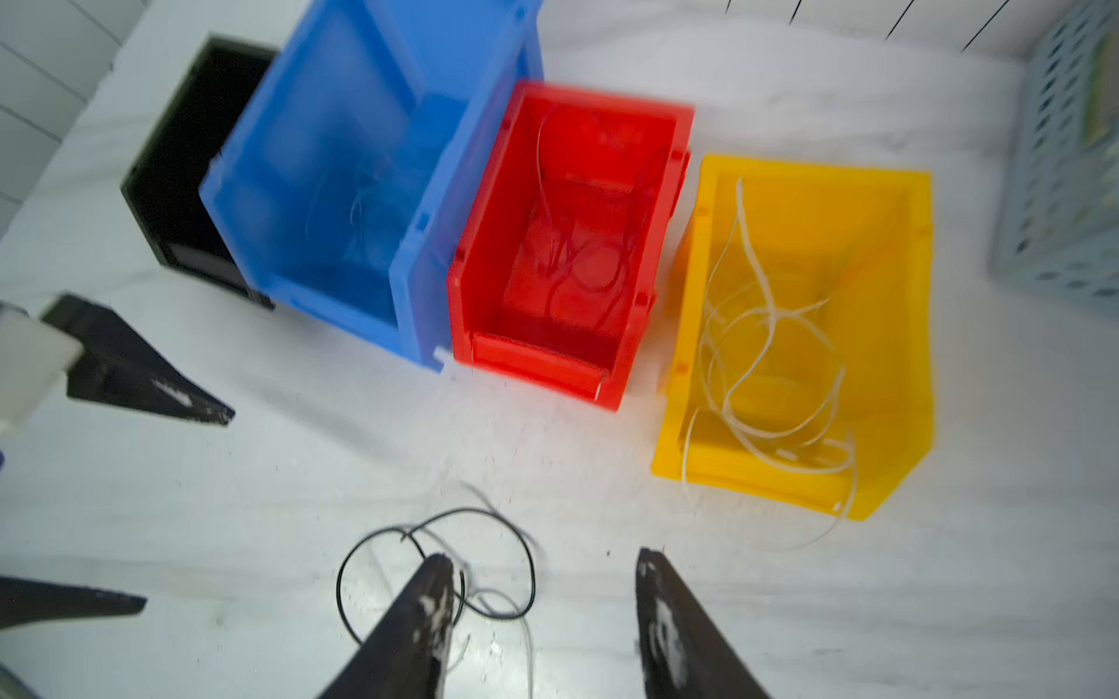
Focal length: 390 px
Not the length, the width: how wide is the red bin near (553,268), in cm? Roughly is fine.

Around 12 centimeters across.

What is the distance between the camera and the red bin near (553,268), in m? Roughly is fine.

0.31 meters.

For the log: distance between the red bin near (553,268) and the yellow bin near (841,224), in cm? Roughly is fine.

Around 19 centimeters.

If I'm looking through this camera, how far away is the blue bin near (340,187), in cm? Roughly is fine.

About 32 centimeters from the camera.

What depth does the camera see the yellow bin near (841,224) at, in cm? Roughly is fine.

Estimated at 25 centimeters.

